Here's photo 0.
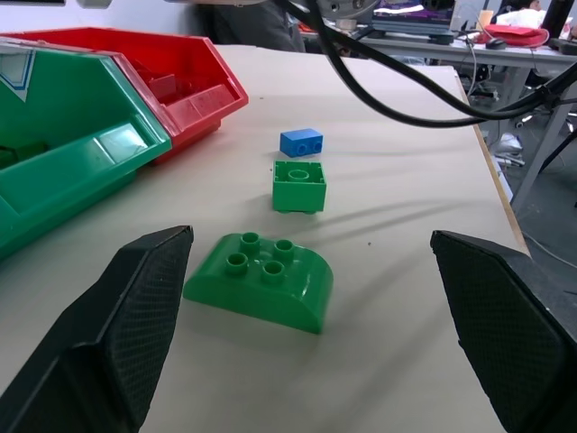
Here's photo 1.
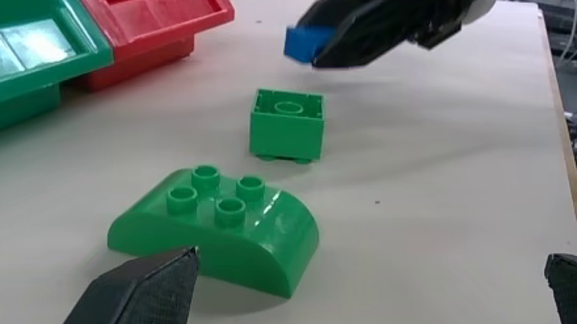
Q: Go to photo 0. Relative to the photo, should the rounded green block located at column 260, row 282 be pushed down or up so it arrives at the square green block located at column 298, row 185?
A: up
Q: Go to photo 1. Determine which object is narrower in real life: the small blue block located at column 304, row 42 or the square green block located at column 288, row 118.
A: small blue block
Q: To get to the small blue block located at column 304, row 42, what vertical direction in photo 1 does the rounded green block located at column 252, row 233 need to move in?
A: up
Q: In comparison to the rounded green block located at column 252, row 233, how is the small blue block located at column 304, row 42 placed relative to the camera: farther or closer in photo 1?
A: farther
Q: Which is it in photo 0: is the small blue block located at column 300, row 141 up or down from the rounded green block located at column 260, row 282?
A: up
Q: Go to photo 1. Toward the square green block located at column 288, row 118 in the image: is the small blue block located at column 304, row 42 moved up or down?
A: down
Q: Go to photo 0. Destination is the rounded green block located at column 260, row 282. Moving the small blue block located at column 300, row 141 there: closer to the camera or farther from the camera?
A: closer
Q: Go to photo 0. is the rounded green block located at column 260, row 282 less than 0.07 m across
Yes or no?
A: yes
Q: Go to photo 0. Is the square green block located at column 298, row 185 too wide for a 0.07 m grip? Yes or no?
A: no
